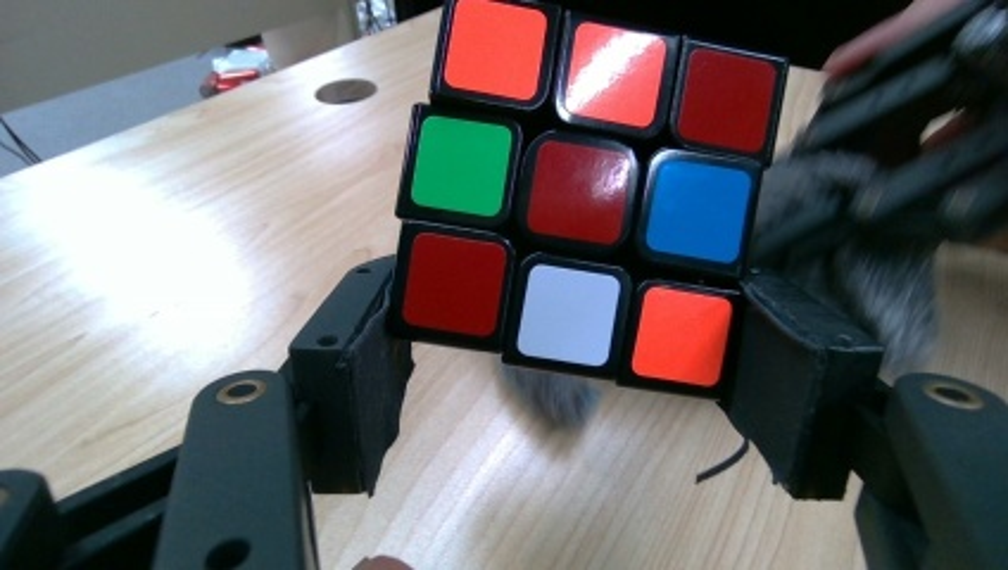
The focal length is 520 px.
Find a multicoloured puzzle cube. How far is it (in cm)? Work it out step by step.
Position in the image: (593, 129)
Edges: (404, 161), (750, 223)
Size in the image = √((750 − 404)² + (223 − 161)²) = 352 px
Real size ≈ 5.6 cm
Distance from the camera = focal length × real size ÷ size in the image = 520 × 5.6 ÷ 352 = 8.3 cm
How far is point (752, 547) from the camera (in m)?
0.16
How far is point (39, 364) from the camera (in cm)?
21.5
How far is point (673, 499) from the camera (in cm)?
17.0
